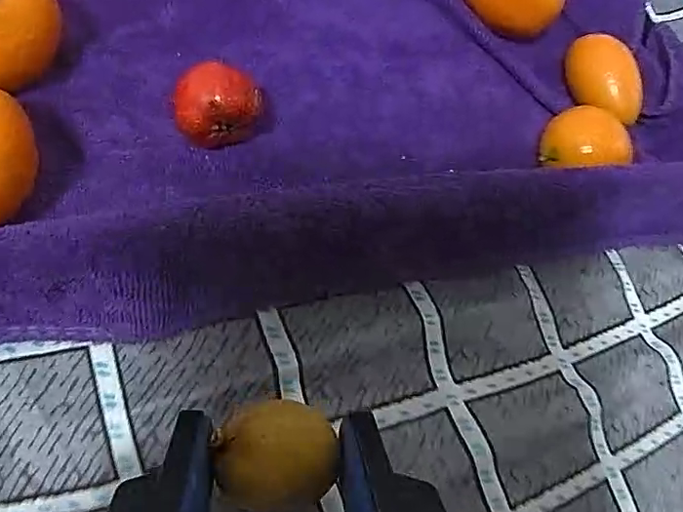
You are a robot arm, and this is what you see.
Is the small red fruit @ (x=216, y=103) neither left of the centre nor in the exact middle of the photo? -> no
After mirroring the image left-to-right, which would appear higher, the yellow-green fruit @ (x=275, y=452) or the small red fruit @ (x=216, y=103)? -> the small red fruit
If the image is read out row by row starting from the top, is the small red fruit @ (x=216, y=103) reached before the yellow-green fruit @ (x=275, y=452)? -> yes
